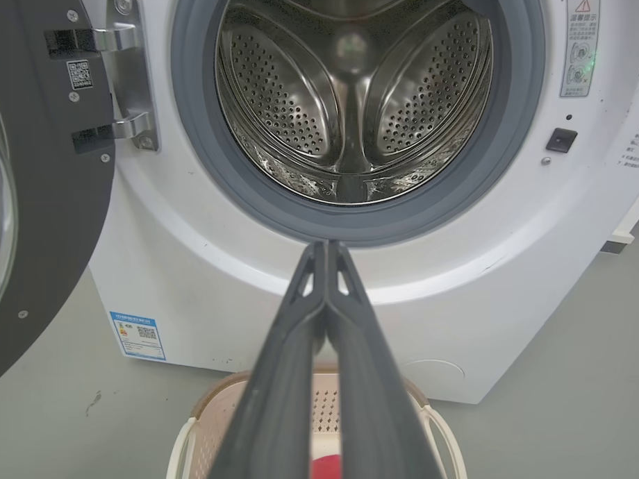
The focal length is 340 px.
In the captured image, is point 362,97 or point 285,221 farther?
point 362,97

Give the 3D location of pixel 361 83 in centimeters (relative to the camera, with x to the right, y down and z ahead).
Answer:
(8.1, -30.5, 65.7)

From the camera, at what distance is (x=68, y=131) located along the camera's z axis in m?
0.27

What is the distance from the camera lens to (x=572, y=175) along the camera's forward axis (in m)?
0.33

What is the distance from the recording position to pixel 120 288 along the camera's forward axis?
1.535 feet

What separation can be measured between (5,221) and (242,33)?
1.899 ft

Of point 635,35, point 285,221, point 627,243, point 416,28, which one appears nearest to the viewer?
point 635,35

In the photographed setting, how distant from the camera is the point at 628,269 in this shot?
979 millimetres

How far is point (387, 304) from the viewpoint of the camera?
438mm

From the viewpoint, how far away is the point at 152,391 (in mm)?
563

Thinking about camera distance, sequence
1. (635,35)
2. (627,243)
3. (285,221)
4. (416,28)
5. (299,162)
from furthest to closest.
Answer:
(627,243)
(299,162)
(416,28)
(285,221)
(635,35)

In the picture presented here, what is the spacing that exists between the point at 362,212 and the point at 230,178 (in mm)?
167

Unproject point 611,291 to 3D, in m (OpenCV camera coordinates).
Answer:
(0.797, 0.145, 0.886)

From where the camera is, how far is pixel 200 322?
0.49 metres

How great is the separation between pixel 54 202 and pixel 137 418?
15.62 inches

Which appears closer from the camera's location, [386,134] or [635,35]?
[635,35]

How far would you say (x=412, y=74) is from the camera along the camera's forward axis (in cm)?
64.2

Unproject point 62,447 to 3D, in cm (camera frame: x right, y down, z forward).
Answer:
(-36.7, 29.7, 48.7)

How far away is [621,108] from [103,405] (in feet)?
2.47

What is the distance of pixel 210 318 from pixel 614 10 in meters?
0.54

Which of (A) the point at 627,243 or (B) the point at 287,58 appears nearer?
(B) the point at 287,58

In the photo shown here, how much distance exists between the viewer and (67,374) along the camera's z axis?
0.57 meters

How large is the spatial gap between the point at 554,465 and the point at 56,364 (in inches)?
32.76
